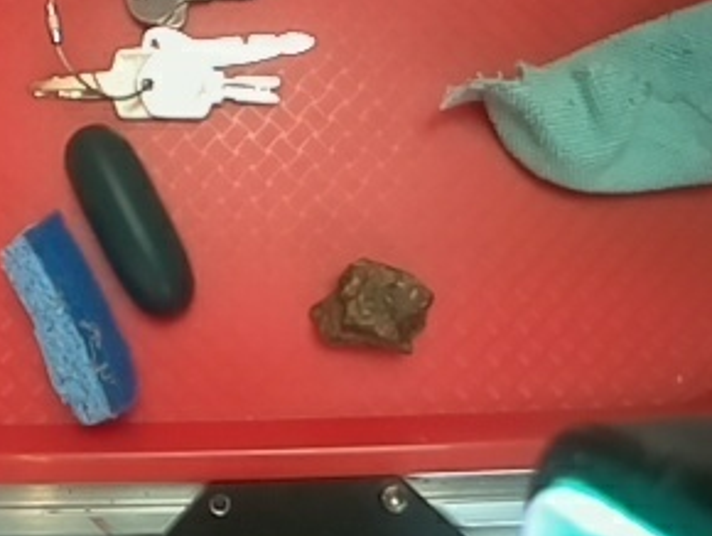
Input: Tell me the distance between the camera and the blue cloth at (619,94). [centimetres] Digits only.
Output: 32.1
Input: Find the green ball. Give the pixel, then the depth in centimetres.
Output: not in frame
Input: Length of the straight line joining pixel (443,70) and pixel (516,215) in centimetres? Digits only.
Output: 6.4
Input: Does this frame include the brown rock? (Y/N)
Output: Y
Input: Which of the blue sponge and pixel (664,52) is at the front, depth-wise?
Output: blue sponge
